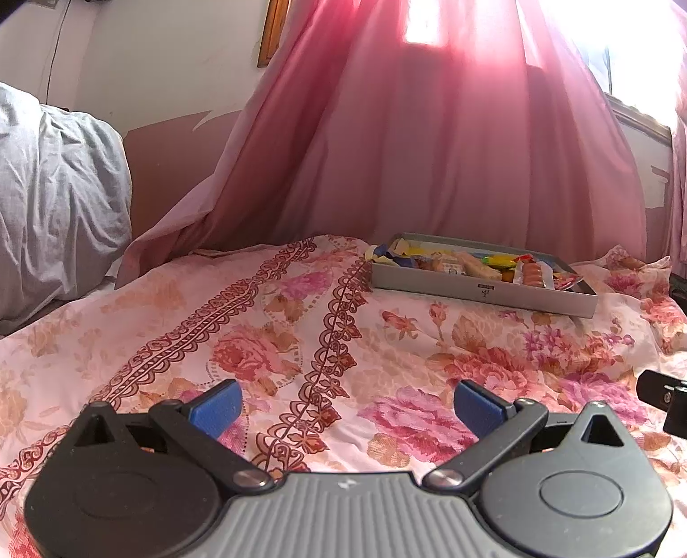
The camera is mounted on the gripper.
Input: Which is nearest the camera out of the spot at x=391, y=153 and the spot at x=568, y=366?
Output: spot at x=568, y=366
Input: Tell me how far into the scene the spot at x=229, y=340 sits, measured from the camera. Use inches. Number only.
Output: 14.5
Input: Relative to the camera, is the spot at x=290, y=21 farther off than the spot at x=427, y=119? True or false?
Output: False
